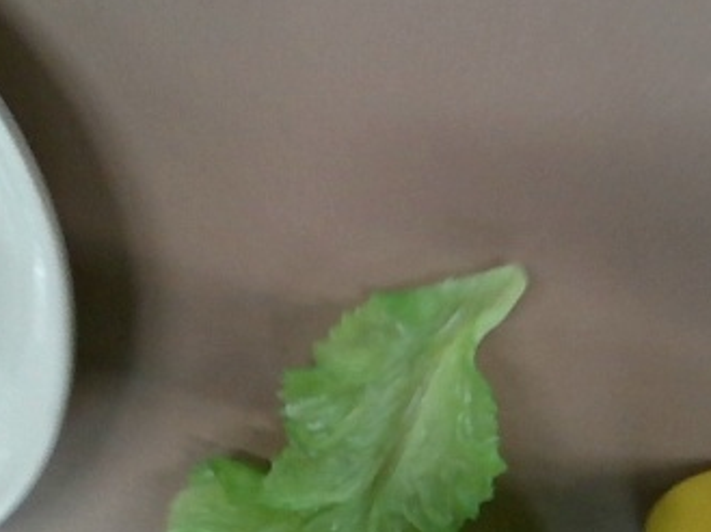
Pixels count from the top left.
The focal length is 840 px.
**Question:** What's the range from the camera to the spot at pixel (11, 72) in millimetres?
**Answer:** 224

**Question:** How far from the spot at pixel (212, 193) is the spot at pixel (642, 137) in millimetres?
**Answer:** 112

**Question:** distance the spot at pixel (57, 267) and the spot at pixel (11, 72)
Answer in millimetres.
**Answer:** 52

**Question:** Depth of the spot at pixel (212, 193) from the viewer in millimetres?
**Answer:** 228

